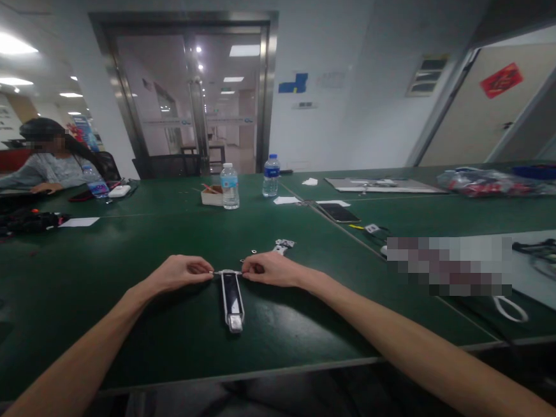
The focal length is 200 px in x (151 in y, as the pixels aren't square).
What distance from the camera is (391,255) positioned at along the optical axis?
53.5 cm

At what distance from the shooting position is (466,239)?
1.619 feet

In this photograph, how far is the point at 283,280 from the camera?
1.155 ft

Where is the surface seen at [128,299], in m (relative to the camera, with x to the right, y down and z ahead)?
(-0.221, 0.181, 0.254)

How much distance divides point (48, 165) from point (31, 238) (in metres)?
1.13

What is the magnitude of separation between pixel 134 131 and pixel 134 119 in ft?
0.64

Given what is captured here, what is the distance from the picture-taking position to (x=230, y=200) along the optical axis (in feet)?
2.44

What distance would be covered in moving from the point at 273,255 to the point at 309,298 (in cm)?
10.3

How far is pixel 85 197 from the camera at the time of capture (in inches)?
30.82

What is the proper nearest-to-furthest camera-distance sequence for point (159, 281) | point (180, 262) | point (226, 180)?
point (159, 281) < point (180, 262) < point (226, 180)

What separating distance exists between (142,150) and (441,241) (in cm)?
299.7

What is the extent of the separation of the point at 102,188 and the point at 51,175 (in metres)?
0.81

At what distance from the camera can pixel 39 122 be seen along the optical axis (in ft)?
2.92

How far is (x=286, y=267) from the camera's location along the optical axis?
36.2 centimetres

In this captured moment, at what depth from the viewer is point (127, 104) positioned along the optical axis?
2120 millimetres

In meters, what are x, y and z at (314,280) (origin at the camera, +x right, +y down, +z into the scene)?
(0.053, 0.155, 0.347)

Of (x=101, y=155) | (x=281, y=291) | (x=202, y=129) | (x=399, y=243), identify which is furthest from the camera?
(x=202, y=129)

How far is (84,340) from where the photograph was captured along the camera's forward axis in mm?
195

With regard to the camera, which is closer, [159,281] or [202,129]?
[159,281]

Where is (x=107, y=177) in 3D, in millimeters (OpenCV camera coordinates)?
(-1389, -345, 1380)

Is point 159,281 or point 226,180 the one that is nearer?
point 159,281

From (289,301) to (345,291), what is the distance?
0.296 feet

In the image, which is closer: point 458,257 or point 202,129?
point 458,257
